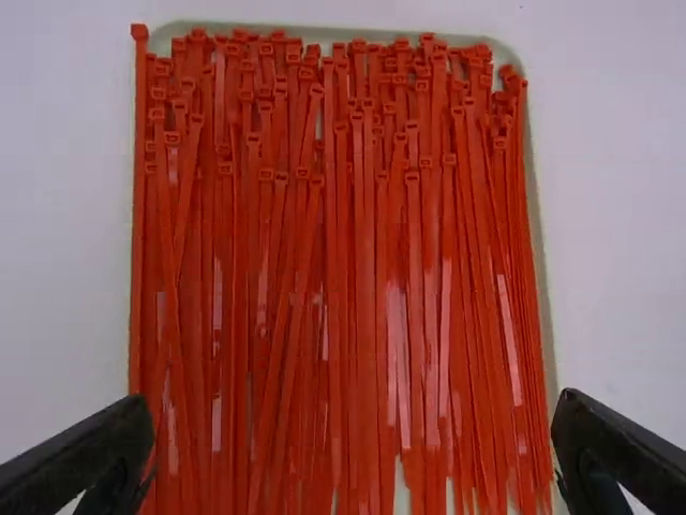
> I want the depth gap: how far behind the spot at 662,485 is the spot at 421,302?
Approximately 8.1in.
> Compute the depth of the spot at 277,143 in camera coordinates.
Approximately 10.4in.
> what is distance between the spot at 277,143 and the spot at 421,302
Approximately 5.4in.
> What is the direct line distance between the spot at 54,244 and the spot at 662,485?
Approximately 11.5in.
> Estimate the camera's range to the spot at 311,436.
Approximately 9.7in.
> So how far away from us is the spot at 339,417 in this picture?
Approximately 9.8in.
